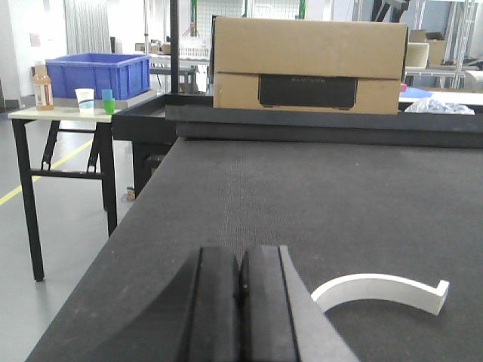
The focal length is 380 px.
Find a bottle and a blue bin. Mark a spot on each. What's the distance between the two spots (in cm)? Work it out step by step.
Bottle: at (42, 83), depth ≈ 134.5 cm
Blue bin: at (123, 73), depth ≈ 146.7 cm
Difference in the image plane ≈ 25.7 cm
Depth difference = 146.7 − 134.5 = 12.2 cm
Distance = √(difference in the image plane² + depth difference²) = √(25.7² + 12.2²) = 28.4 cm
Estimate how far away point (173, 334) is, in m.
0.074
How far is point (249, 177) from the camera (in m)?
0.681
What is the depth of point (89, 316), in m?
0.340
